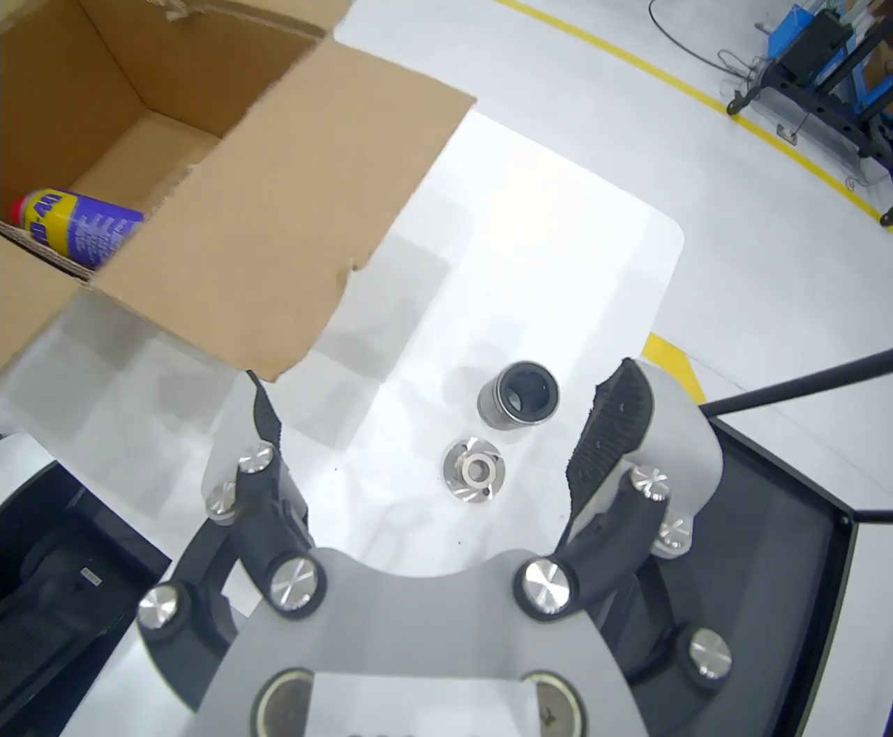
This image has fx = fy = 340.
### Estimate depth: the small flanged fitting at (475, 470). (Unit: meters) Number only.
0.301

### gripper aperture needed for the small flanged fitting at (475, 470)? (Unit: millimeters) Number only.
58

